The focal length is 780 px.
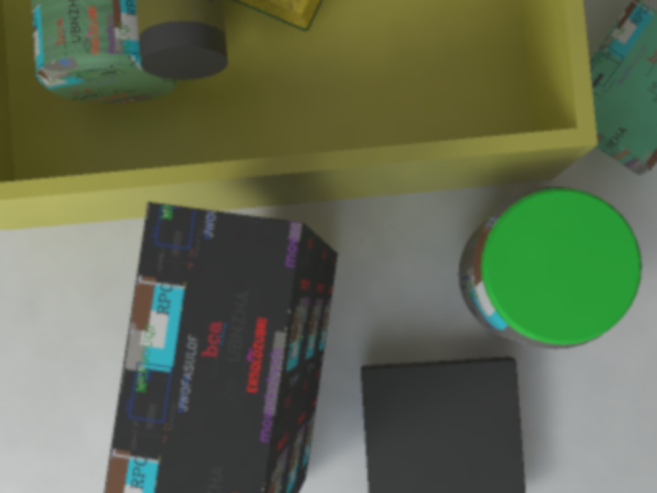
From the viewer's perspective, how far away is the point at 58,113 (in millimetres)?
556

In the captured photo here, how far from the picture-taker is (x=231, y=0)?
1.810 ft

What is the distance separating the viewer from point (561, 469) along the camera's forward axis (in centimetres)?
51.2

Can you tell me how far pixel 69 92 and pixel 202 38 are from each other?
0.405ft

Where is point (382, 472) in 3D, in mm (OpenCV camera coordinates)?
(35, 145, 494)

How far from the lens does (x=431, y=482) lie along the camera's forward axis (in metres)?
0.491

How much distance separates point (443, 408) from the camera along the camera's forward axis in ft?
1.620

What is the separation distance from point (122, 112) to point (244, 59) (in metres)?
0.093

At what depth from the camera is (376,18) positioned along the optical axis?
21.34 inches

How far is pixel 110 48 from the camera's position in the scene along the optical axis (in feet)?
1.528

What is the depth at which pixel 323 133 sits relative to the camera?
539mm

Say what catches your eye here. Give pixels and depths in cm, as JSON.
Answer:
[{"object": "box", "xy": [443, 433], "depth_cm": 49.3}, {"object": "jar", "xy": [87, 5], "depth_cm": 46.6}]

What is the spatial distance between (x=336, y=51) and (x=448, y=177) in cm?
13.1

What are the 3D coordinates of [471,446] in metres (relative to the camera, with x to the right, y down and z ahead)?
(0.091, 0.128, 0.490)
